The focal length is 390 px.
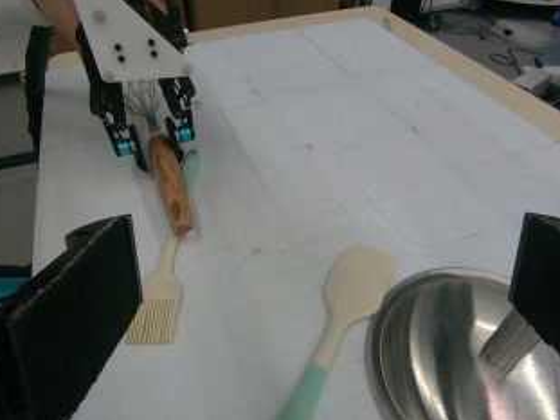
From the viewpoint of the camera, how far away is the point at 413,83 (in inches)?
19.45

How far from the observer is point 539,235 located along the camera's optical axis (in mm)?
84

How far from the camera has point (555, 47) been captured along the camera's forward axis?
204.6cm

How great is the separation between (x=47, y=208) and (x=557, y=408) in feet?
1.296

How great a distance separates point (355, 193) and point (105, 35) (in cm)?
22.7

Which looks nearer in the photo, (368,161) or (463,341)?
(463,341)

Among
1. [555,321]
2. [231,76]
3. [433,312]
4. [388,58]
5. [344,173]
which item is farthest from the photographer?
[388,58]

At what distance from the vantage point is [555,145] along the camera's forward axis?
39.8cm

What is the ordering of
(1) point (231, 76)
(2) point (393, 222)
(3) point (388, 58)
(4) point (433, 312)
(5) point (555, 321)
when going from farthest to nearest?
(3) point (388, 58)
(1) point (231, 76)
(2) point (393, 222)
(4) point (433, 312)
(5) point (555, 321)

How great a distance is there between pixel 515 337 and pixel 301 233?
0.539 ft

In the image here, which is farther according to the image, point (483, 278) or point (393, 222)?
point (393, 222)

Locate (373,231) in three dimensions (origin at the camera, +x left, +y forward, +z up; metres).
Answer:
(-0.076, 0.318, -0.018)

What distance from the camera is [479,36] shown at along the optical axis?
2165mm

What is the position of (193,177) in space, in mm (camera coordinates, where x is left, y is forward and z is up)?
(79, 361, 30)

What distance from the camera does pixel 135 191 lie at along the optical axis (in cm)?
35.5

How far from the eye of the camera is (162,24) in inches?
11.48

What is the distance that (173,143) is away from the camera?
0.360 meters

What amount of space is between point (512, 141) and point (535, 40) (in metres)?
2.227

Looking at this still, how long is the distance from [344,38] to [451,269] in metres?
0.435

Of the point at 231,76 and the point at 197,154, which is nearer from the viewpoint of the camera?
the point at 197,154

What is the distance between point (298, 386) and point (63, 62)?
1.805 feet

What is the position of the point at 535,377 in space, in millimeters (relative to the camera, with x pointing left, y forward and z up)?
(-150, 226, -98)

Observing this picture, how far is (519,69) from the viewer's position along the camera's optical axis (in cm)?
188.1
